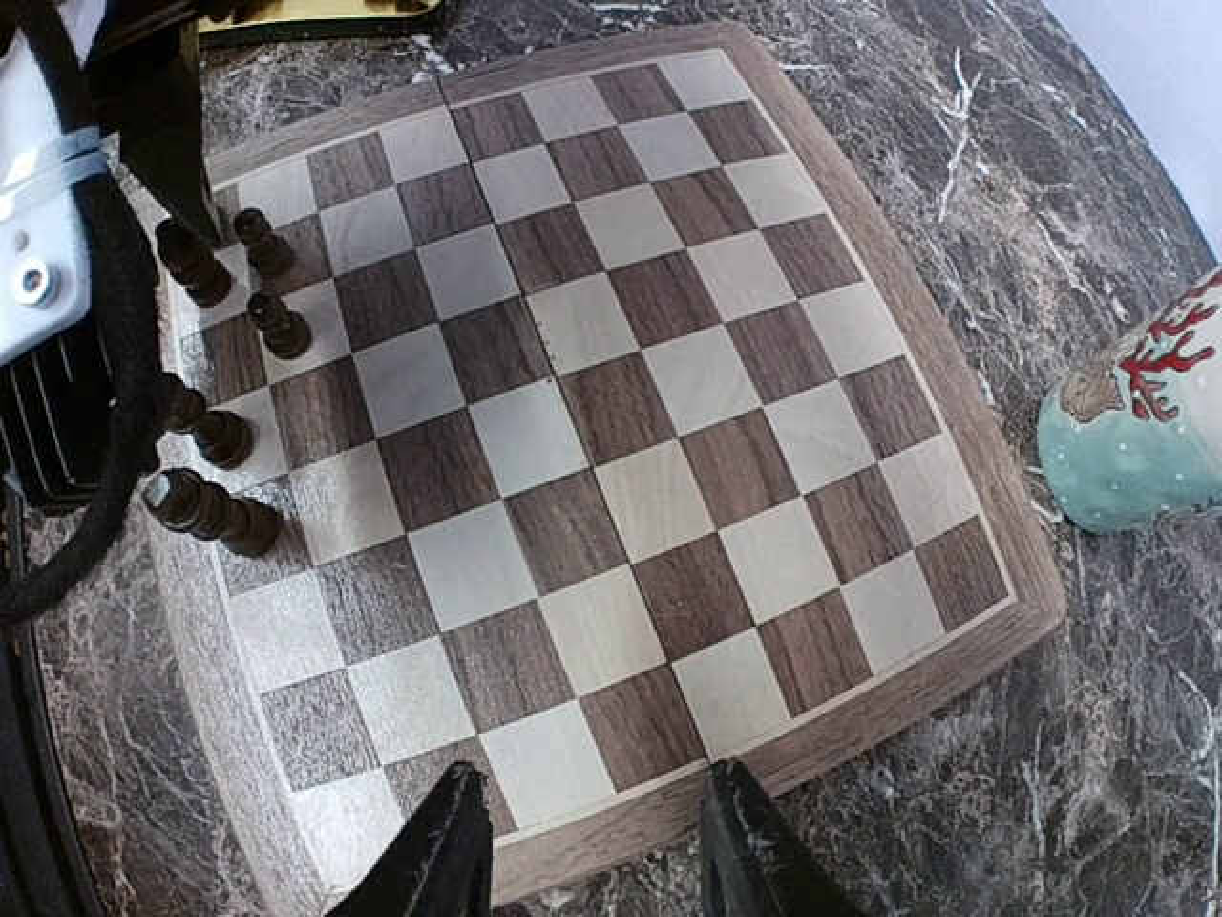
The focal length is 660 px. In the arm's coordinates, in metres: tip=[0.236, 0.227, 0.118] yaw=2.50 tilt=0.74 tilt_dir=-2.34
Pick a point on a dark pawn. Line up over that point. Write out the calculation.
Dark pawn: at (197, 507)
Spot straight below the gripper: (563, 729)
Gap right in the image ≈ -0.091 m
Gap up in the image ≈ 0.052 m
Image right, in the arm's axes = (cos(yaw), sin(yaw)) = (cos(2.50), sin(2.50)) = (-0.801, 0.598)
Image up, in the arm's axes = (-sin(yaw), cos(yaw)) = (-0.598, -0.801)
Move = gap right · image right + gap up · image up = -0.091 · (-0.801, 0.598) + 0.052 · (-0.598, -0.801) = (0.042, -0.096) m
New position = tip + move = (0.236, 0.227) + (0.042, -0.096) = (0.278, 0.131) m
Distance to move = √(0.042² + (-0.096)²) = 0.105 m
Already lined up (within 0.02 m)? 0.105 ≥ 0.02, so no
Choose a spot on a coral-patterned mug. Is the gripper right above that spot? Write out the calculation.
Coral-patterned mug: at (1131, 428)
Spot straight below the gripper: (563, 729)
Gap right in the image ≈ 0.200 m
Gap up in the image ≈ 0.085 m
Image right, in the arm's axes = (cos(yaw), sin(yaw)) = (cos(2.50), sin(2.50)) = (-0.801, 0.598)
Image up, in the arm's axes = (-sin(yaw), cos(yaw)) = (-0.598, -0.801)
Move = gap right · image right + gap up · image up = 0.200 · (-0.801, 0.598) + 0.085 · (-0.598, -0.801) = (-0.211, 0.052) m
New position = tip + move = (0.236, 0.227) + (-0.211, 0.052) = (0.025, 0.279) m
Distance to move = √((-0.211)² + 0.052²) = 0.217 m
Lined up (within 0.02 m)? 0.217 ≥ 0.02, so no
